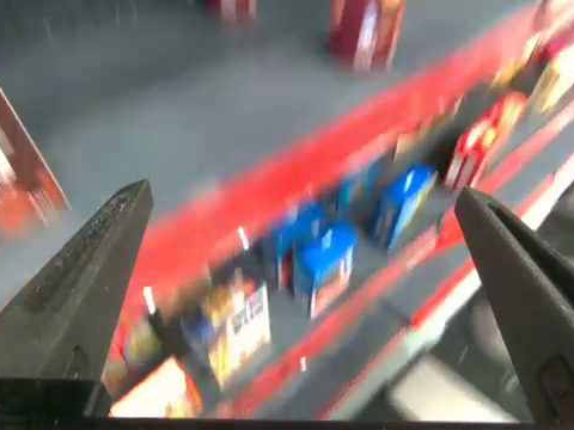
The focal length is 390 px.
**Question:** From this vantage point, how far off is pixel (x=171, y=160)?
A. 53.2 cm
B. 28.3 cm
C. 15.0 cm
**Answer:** B

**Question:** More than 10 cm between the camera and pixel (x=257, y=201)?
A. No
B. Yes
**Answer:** B

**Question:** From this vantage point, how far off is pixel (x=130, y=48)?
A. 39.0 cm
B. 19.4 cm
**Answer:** A

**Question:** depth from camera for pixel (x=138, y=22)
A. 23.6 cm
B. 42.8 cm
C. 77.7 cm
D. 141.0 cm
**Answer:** B

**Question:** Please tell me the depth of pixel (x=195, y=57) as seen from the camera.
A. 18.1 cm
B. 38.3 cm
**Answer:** B

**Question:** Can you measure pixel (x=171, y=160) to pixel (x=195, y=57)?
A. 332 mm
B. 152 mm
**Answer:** B

